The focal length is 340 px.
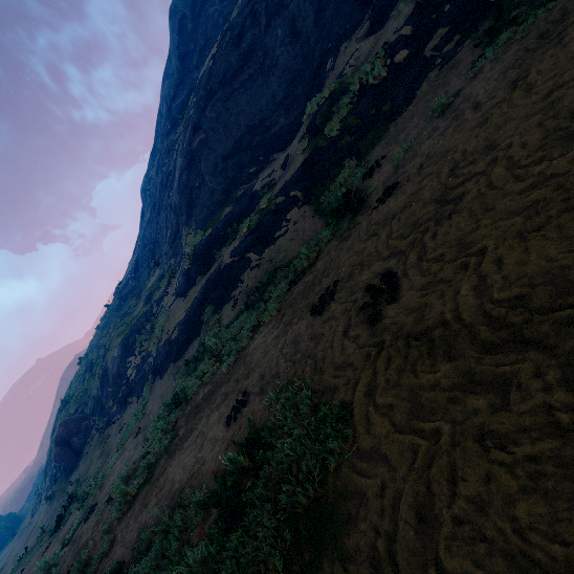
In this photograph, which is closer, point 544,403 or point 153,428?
point 544,403

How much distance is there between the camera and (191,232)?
65.4ft

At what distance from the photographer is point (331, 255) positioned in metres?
7.84

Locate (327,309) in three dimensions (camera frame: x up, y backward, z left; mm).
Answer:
(-397, -5865, -684)

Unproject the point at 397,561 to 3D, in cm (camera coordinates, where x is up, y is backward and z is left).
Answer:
(-174, -213, -69)

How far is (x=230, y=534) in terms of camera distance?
3.40 metres

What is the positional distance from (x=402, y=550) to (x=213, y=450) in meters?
4.46

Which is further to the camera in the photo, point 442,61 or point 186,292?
point 186,292

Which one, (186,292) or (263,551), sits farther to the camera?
(186,292)

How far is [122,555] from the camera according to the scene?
6.14m

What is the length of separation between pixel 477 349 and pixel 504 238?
1.30m

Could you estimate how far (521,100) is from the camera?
506 cm

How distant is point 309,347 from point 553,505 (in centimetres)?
381

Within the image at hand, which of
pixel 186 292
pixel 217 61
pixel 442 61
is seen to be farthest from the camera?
pixel 217 61

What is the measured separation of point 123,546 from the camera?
645 centimetres

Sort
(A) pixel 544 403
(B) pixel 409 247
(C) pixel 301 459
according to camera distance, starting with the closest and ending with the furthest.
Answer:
(A) pixel 544 403 → (C) pixel 301 459 → (B) pixel 409 247

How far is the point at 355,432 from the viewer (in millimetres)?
3236

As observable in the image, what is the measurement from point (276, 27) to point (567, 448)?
2274cm

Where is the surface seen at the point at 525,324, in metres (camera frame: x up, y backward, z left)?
(-0.28, -2.54, -1.74)

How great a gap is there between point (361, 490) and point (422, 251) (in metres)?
3.01

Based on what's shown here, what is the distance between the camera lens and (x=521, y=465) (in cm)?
194

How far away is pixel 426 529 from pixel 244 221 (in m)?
14.0

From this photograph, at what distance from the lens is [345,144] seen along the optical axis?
11.8 m
